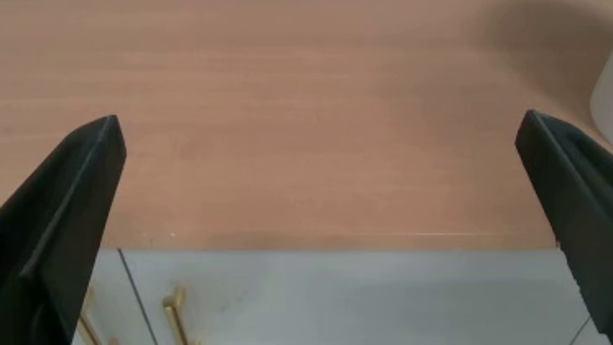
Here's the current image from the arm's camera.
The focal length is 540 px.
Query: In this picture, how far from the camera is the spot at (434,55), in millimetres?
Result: 548 millimetres
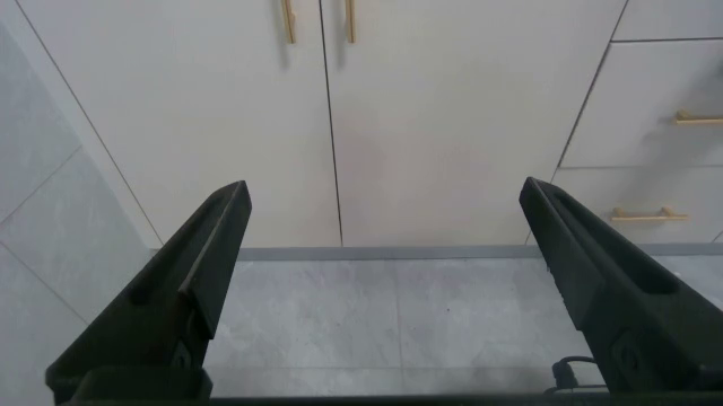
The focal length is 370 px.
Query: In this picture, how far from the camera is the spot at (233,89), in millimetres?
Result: 573 millimetres
